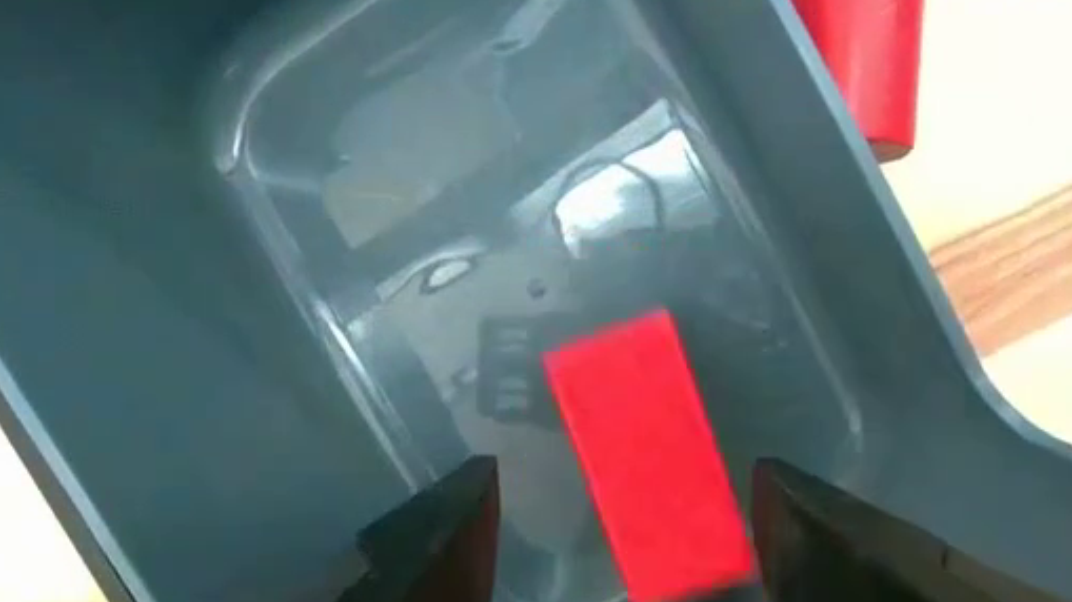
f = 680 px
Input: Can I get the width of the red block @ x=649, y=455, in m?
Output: 0.029 m
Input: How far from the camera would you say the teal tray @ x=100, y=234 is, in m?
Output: 0.143 m
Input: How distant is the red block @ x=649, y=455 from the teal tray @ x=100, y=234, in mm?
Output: 126 mm
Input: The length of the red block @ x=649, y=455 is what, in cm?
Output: 6.2 cm
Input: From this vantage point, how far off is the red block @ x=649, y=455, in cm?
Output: 14.8 cm
